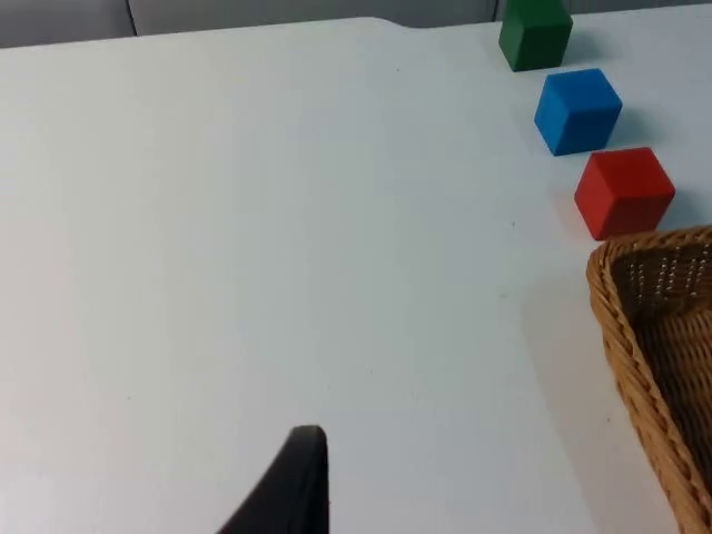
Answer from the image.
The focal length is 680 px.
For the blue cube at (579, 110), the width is 7 cm.
